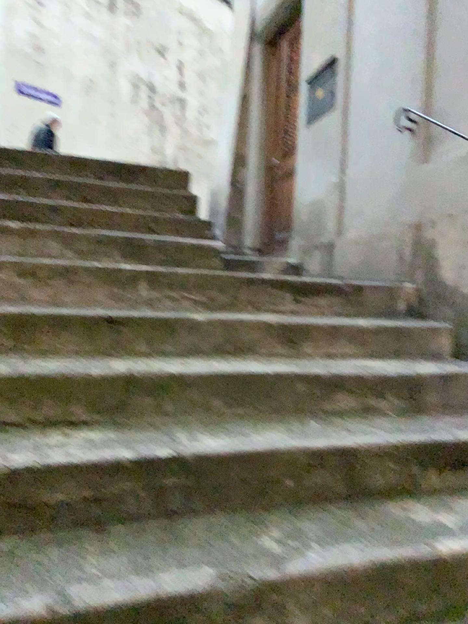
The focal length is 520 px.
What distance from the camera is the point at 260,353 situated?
1.88 metres

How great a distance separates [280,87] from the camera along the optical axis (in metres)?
4.05

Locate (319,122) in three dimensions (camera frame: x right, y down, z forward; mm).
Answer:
(601, -1278, 3617)

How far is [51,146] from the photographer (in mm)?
3264

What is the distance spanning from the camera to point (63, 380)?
155cm

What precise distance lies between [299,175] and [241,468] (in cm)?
265

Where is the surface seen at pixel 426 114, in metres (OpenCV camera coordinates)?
(0.95, -0.93, 2.54)

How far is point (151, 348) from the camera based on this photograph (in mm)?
1721

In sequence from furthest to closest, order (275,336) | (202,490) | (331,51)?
(331,51) → (275,336) → (202,490)

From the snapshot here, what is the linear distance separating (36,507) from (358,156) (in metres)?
2.80

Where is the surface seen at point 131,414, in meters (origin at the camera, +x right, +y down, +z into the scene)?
(-0.31, 0.33, 1.59)

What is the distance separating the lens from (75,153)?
10.9ft

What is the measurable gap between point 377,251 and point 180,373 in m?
1.59

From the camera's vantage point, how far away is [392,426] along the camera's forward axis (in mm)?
1761

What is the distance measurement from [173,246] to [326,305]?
77 cm

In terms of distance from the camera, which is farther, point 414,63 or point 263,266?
point 414,63

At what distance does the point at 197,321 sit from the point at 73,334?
45cm

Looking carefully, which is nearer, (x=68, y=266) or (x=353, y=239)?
(x=68, y=266)

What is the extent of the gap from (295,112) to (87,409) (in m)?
3.08

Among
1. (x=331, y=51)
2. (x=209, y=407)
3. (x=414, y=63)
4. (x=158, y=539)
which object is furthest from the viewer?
(x=331, y=51)

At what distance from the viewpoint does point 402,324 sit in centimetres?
224

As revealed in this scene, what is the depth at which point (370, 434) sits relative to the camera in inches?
65.1

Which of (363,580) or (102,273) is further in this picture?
(102,273)
